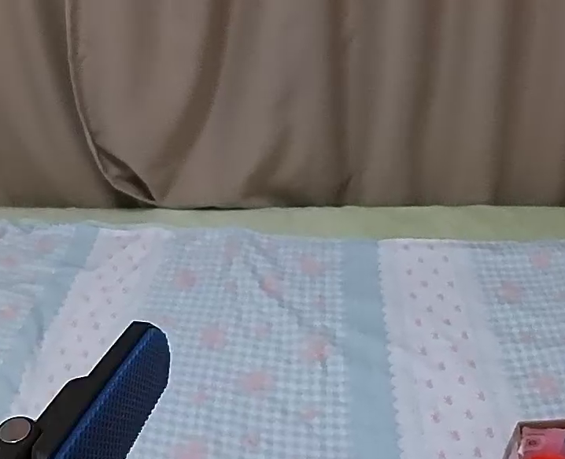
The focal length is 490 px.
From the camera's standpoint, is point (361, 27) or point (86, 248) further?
point (86, 248)

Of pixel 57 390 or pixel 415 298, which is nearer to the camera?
pixel 57 390

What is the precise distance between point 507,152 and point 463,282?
0.293m

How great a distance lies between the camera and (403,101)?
34.63 inches

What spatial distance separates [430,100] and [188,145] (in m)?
0.491

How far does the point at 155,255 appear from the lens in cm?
97.3

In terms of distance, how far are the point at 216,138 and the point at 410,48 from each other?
0.415m

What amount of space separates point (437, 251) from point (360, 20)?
1.549ft

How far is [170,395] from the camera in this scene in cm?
69.3

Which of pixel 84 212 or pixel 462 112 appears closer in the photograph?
pixel 462 112

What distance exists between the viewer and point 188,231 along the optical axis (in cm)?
103.5

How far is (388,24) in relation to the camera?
79.7 centimetres

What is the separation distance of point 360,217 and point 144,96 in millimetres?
520

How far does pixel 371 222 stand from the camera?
3.359ft

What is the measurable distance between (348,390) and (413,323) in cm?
17.5

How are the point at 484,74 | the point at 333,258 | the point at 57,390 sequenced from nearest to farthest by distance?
the point at 57,390 < the point at 484,74 < the point at 333,258

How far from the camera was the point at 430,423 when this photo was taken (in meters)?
0.615

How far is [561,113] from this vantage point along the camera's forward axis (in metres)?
0.821

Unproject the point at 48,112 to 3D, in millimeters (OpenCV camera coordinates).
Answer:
(-519, -240, 940)

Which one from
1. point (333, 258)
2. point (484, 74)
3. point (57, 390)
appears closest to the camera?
point (57, 390)

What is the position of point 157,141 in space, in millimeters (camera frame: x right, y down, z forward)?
(-251, -170, 925)

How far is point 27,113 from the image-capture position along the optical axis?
0.955 meters

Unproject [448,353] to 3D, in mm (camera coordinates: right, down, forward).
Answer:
(257, 199, 712)
